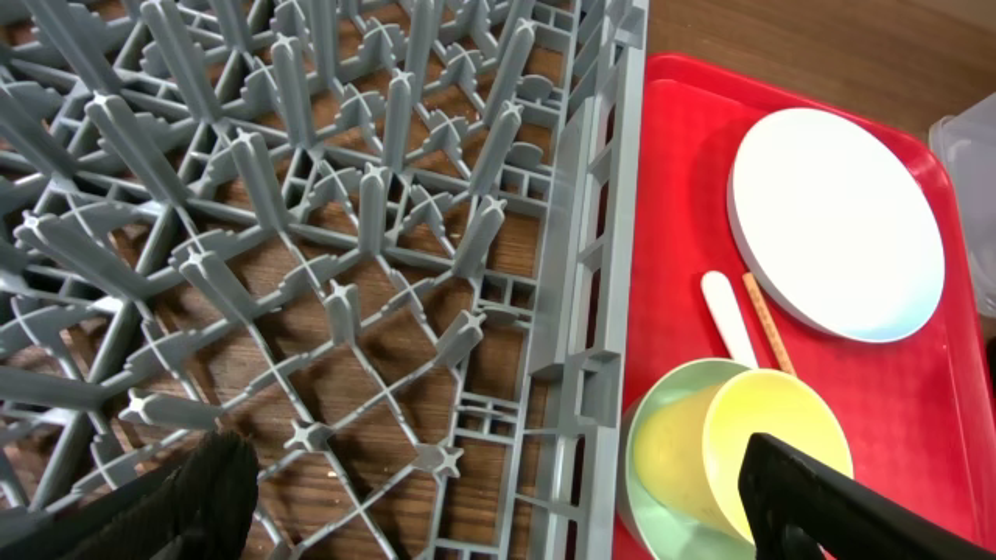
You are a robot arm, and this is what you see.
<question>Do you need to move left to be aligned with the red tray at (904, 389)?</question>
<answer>no</answer>
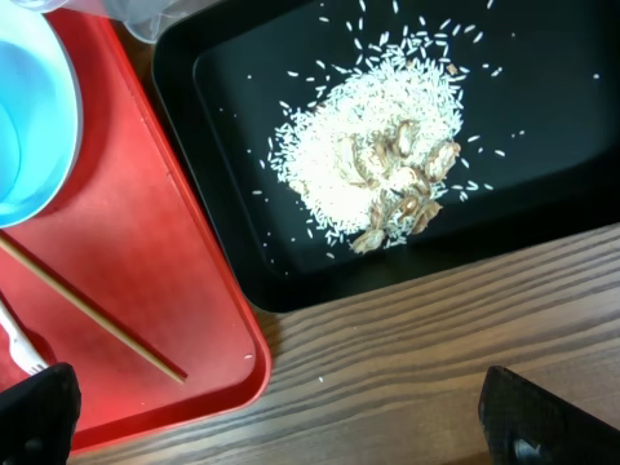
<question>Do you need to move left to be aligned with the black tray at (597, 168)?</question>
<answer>no</answer>
